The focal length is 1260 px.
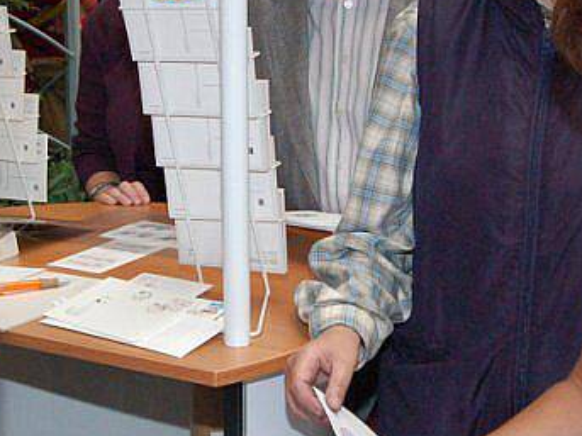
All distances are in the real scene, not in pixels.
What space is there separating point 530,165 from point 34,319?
99 centimetres

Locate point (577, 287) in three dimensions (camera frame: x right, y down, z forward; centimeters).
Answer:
(47, 11, 204)

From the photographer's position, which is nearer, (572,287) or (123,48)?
(572,287)

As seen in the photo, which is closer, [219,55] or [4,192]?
[219,55]

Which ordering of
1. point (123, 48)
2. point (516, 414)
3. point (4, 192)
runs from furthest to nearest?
point (123, 48) → point (4, 192) → point (516, 414)

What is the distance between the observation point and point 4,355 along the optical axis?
3.09m

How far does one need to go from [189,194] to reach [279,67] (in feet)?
2.02

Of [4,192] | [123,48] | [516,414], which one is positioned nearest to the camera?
[516,414]

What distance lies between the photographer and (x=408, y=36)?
216 centimetres

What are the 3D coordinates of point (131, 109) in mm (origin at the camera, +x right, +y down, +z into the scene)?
(-431, -293, 3394)

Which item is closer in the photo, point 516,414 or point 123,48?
point 516,414

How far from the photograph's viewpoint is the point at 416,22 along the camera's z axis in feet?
7.08

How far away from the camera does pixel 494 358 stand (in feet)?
6.85

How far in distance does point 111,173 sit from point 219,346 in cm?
134

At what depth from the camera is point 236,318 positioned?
222 cm

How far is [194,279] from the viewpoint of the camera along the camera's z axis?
2.64 metres

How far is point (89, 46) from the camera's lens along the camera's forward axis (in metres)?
3.44

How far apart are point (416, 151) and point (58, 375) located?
4.31ft

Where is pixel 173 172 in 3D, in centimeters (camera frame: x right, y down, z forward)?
(-23, -9, 244)

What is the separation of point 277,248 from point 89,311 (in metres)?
0.39

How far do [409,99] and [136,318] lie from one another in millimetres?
665

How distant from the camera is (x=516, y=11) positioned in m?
2.06

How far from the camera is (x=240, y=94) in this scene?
207cm
